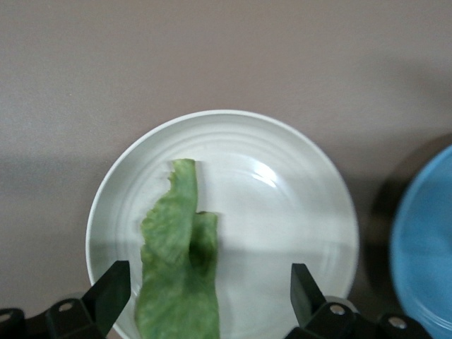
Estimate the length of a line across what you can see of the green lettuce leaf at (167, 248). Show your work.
Physical size ≈ 5.8 cm
Edge pixels: (141, 248), (217, 248)
Size in the image = 217 - 141 = 76 px
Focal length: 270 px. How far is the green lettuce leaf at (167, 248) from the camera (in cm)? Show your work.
Depth = focal length * physical size / size in the image = 270 * 5.8 / 76 = 20.6 cm
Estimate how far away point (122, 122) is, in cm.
21.4
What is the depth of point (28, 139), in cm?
20.9
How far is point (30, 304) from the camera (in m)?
0.216
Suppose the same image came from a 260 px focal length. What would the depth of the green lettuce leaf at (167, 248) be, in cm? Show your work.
Depth = focal length * physical size / size in the image = 260 * 5.8 / 76 = 19.8 cm
